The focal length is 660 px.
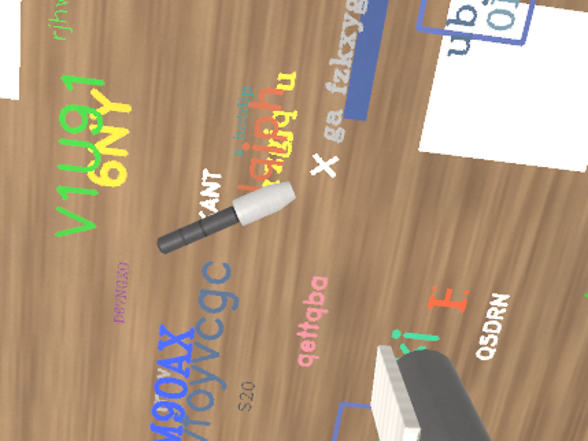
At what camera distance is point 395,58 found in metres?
0.22

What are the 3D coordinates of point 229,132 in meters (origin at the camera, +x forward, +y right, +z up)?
(0.224, -0.022, 0.030)

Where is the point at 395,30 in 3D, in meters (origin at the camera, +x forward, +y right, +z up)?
(0.221, 0.033, 0.062)

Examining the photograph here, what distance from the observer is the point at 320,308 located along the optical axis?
0.808 feet

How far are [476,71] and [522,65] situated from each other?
0.02m

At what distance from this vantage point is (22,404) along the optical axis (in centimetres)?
24.6

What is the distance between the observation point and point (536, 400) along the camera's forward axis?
0.874 ft

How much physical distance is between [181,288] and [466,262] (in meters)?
0.10

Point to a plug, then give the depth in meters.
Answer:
[230,215], 0.225 meters

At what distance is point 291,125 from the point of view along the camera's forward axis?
226mm

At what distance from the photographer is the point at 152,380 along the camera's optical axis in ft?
0.81

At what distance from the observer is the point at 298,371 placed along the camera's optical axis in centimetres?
25.3

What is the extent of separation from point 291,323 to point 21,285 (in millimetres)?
100

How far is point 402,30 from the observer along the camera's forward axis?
22.1cm
